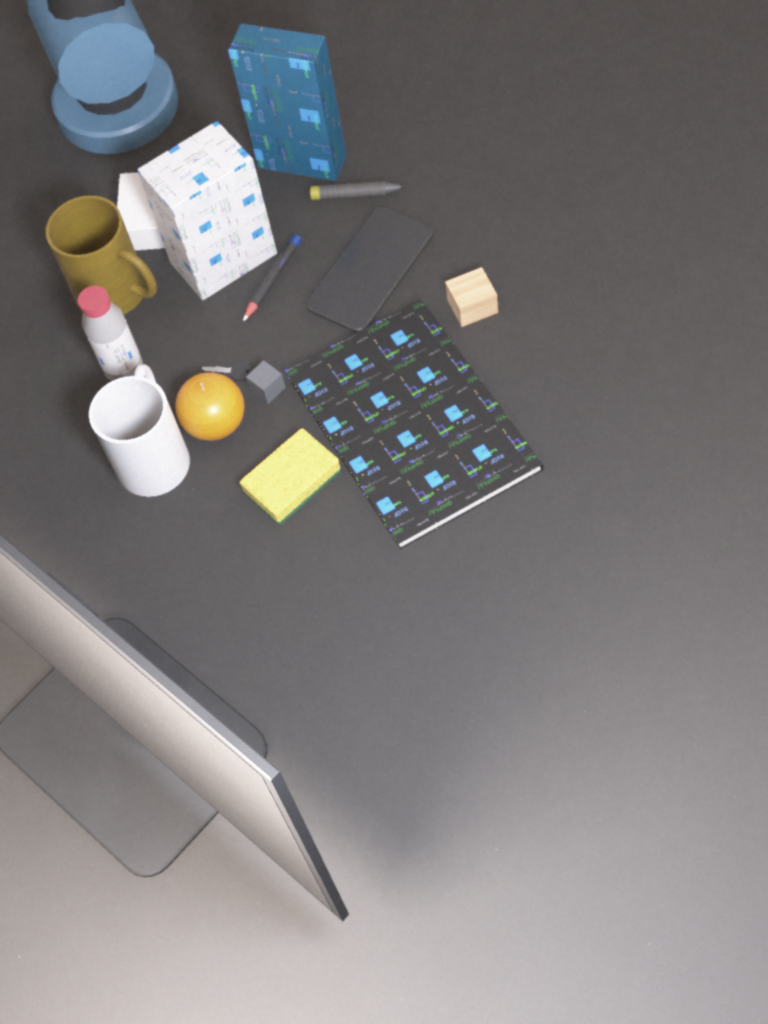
The camera sees the monitor at (x=160, y=719) at a depth of 1.09 metres.
The depth at the mug at (x=133, y=418) is 1.56 metres.
Of the block at (x=471, y=297) and the spot at (x=468, y=995), the one sitting further away is the block at (x=471, y=297).
Looking through the camera, the spot at (x=220, y=223) is about 1.59 metres away.
Measured point to point, the spot at (x=10, y=618) and the sponge at (x=290, y=476) are 0.33 metres apart.
The z-distance from the camera to the sponge at (x=290, y=476) is 1.52 metres.
The distance between the lens and the spot at (x=453, y=916) is 1.33 metres.
